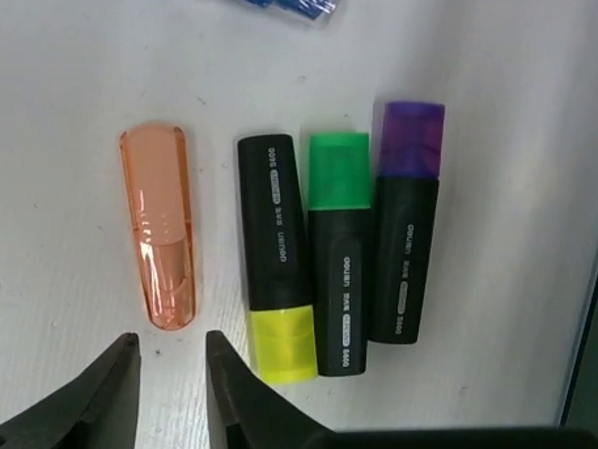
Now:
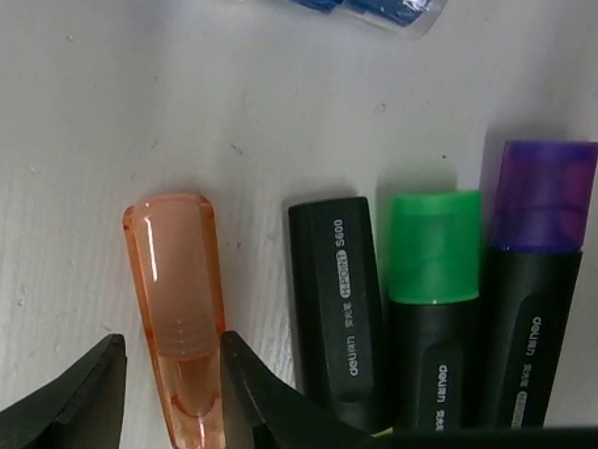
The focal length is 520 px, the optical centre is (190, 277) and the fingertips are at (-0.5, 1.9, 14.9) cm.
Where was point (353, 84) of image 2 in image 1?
[282, 59]
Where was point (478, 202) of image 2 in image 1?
[368, 140]
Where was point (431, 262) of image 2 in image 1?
[337, 180]
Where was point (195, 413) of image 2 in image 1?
[168, 287]
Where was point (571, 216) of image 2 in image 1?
[430, 154]
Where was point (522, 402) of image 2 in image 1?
[405, 290]
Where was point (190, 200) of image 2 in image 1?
[168, 130]
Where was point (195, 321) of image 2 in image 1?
[170, 217]
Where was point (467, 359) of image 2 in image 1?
[364, 253]
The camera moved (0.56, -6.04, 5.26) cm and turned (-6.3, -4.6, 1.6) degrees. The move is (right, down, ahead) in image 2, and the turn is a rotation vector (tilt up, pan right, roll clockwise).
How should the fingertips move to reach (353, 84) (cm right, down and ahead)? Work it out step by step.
In image 1: (282, 59)
Lens distortion: small
Without the rotation = (282, 59) rotated by (6.3, 4.6, -1.6) degrees = (325, -20)
Parallax in y = -20 - 84 = -104 px
Pixels from centre = -20 - 277 = -297 px
Depth = (focal length * move down - pixels from centre * move ahead) / parallax = (520 * (-6.04) - (-297) * 5.26) / (-104) = (-3140.8 - (-1562.22)) / (-104) = -1578.58 / (-104) = 15.2 cm
Right of the camera = (x - centre x) * depth / focal length = (353 - 190) * 15.2 / 520 = 4.8 cm
Down from the camera = (y - centre y) * depth / focal length = (84 - 277) * 15.2 / 520 = -5.6 cm
From the fingertips = (right, down, depth) - fingertips = (4.8, -5.6, 15.2) - (-0.5, 1.9, 14.9) = (5.3, -7.5, 0.3) cm
Between the fingers? no
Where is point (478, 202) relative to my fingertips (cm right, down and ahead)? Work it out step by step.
In image 1: (368, 140)
Lens distortion: small
Without the rotation = (368, 140) rotated by (6.3, 4.6, -1.6) degrees = (419, 65)
Parallax in y = 65 - 202 = -137 px
Pixels from centre = 65 - 277 = -212 px
Depth = (focal length * move down - pixels from centre * move ahead) / parallax = (520 * (-6.04) - (-212) * 5.26) / (-137) = (-3140.8 - (-1115.12)) / (-137) = -2025.68 / (-137) = 14.8 cm
Right of the camera = (x - centre x) * depth / focal length = (478 - 190) * 14.8 / 520 = 8.2 cm
Down from the camera = (y - centre y) * depth / focal length = (202 - 277) * 14.8 / 520 = -2.1 cm
From the fingertips = (right, down, depth) - fingertips = (8.2, -2.1, 14.8) - (-0.5, 1.9, 14.9) = (8.7, -4.0, -0.1) cm
Between the fingers? no
